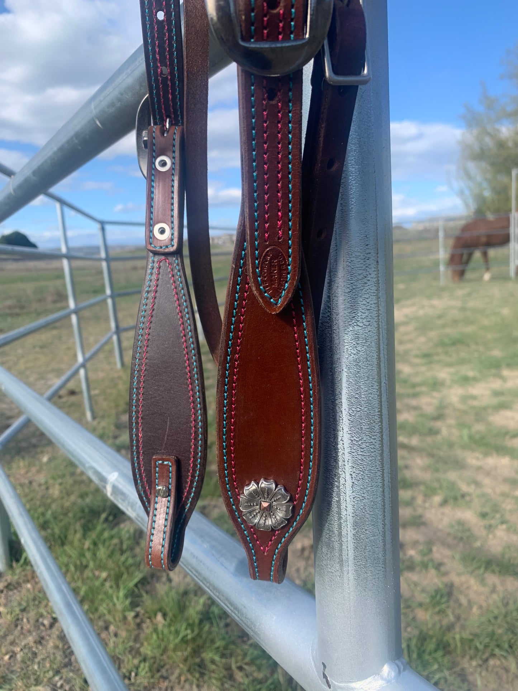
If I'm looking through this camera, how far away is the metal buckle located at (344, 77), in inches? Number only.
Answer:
12.2
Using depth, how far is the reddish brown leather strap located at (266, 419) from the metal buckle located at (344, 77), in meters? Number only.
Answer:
0.215
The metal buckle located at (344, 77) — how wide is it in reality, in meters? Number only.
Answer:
0.028
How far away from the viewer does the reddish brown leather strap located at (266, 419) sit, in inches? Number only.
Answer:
15.4
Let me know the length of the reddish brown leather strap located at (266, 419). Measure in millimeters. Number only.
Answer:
245
